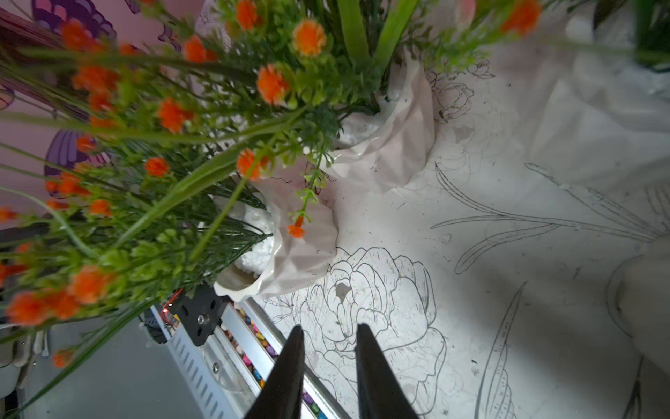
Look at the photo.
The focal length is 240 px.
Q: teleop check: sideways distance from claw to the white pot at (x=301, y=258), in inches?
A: 0.8 in left.
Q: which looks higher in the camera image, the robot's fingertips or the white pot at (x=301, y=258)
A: The white pot at (x=301, y=258).
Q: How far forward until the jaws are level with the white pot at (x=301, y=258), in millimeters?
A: Roughly 73 mm.
